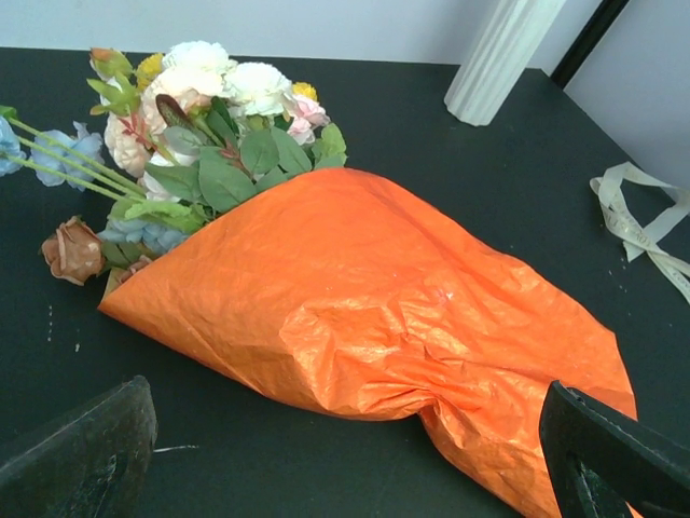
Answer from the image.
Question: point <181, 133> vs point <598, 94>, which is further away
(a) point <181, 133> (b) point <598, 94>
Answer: b

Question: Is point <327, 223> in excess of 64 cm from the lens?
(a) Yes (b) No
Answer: b

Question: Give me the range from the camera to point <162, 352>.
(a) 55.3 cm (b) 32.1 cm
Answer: b

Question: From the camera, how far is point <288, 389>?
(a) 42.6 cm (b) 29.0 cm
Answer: b

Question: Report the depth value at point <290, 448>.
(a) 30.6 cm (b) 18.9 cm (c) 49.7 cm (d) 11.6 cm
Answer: a

